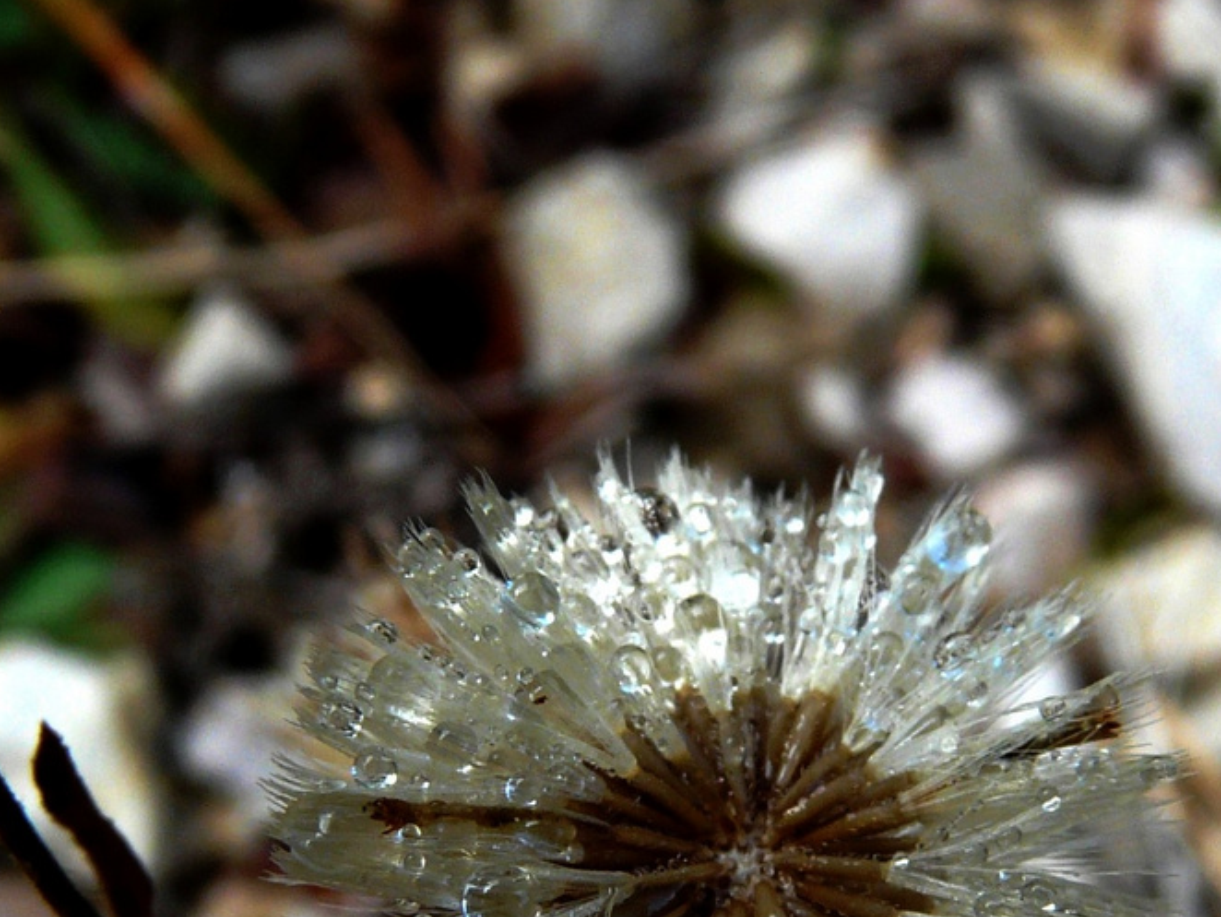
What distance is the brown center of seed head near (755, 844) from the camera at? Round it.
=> The camera is 0.09 m from the brown center of seed head near (755, 844).
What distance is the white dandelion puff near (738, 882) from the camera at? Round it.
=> The camera is 0.09 m from the white dandelion puff near (738, 882).
